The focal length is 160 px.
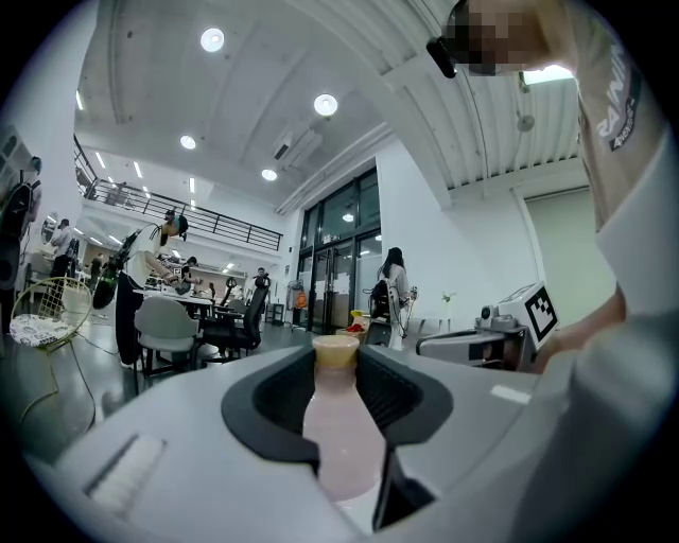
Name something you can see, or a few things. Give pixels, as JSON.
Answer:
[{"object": "pink bottle", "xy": [342, 436]}]

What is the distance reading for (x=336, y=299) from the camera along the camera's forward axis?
406.4cm

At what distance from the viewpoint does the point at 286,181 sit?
5484mm

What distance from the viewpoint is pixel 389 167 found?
3173mm

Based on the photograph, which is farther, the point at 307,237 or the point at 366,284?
the point at 307,237

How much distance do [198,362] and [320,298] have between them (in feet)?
11.04

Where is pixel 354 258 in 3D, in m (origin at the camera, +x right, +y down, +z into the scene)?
(0.422, -0.252, 3.839)

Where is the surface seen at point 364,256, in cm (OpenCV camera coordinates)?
(63.9, -29.7, 374.1)

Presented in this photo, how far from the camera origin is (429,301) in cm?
218.6

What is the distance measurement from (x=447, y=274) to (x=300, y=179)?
220.42 inches

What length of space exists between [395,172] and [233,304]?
4225mm

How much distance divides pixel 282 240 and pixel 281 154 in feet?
11.10

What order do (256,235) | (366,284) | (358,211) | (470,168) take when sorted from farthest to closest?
(256,235)
(358,211)
(366,284)
(470,168)

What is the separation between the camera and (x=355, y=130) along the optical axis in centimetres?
363.8

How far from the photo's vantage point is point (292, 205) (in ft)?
19.71

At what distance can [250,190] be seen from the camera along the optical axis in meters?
5.56

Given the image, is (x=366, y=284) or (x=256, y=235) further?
(x=256, y=235)

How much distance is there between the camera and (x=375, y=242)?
3604mm
